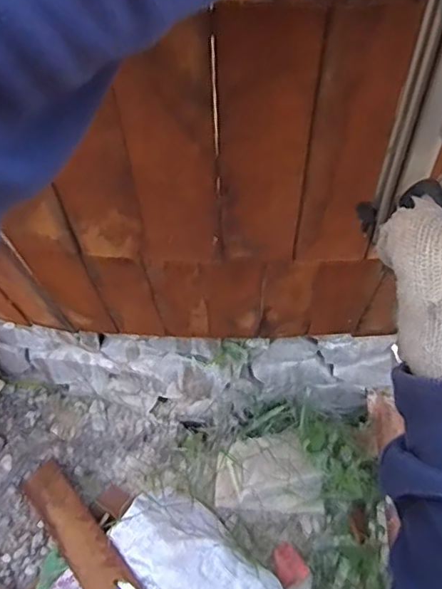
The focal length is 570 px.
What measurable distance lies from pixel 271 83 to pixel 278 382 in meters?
0.764

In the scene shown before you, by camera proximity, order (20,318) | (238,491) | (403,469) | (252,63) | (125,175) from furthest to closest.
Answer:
(238,491), (20,318), (125,175), (252,63), (403,469)

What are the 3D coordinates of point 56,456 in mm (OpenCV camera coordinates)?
(-338, 333, 1188)

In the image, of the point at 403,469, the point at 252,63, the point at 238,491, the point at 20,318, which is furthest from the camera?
the point at 238,491

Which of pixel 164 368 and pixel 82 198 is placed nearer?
pixel 82 198

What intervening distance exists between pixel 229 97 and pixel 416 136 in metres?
0.163

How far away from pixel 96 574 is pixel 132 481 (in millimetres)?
205

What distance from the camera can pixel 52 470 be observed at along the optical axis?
1.161m

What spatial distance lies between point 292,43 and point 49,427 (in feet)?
3.333

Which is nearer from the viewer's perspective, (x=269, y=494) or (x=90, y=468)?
(x=269, y=494)

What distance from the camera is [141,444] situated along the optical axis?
1207 millimetres

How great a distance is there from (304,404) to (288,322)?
266mm

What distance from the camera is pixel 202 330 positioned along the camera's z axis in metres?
0.938

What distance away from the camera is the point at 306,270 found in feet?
2.439

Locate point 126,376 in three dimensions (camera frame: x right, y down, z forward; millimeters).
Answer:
(-187, 162, 1140)

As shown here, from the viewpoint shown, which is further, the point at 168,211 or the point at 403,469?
the point at 168,211

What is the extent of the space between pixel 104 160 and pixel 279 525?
2.731 feet

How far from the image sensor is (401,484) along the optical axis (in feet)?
0.922

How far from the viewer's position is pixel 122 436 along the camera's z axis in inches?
47.72

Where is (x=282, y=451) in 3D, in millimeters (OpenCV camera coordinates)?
(119, 304, 1114)

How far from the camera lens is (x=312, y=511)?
108.7 centimetres

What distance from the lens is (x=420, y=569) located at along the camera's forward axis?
0.286 metres

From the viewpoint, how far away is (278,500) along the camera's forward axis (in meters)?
1.064
